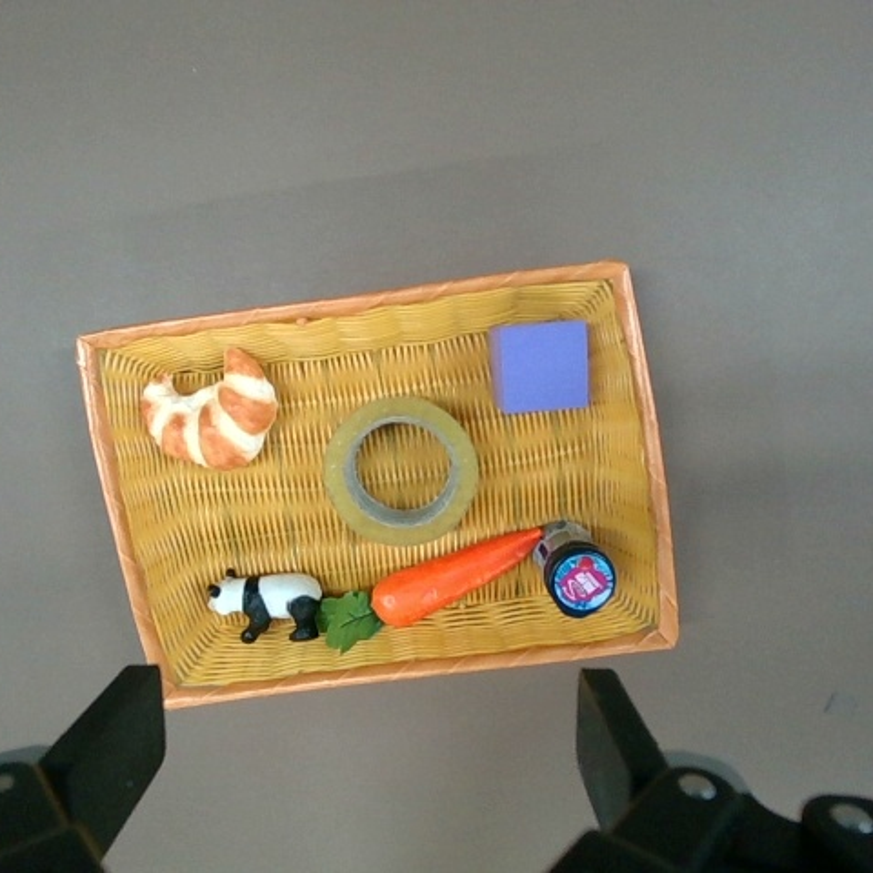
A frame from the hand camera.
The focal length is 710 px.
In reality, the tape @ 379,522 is 4.4 inches wide.
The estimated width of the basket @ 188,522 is 10.9 inches.
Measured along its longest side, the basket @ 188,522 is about 15.5 inches.
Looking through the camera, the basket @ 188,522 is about 22.3 inches away.
